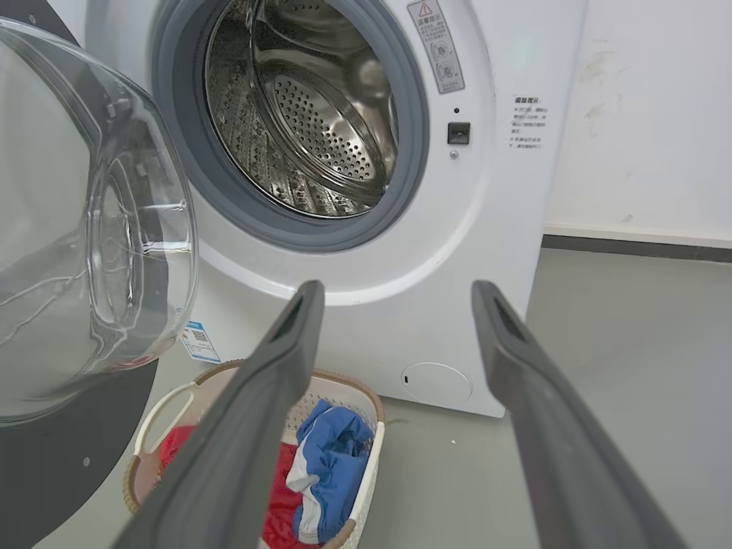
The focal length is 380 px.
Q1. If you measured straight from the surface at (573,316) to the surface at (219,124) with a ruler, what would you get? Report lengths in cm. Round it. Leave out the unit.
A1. 80

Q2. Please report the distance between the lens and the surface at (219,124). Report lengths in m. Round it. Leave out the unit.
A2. 0.56

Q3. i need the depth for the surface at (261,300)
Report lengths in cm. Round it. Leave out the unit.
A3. 60

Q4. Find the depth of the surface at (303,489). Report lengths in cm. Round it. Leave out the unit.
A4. 48

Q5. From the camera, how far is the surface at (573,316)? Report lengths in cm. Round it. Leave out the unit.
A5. 83

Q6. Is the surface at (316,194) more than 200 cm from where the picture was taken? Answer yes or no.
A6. No.

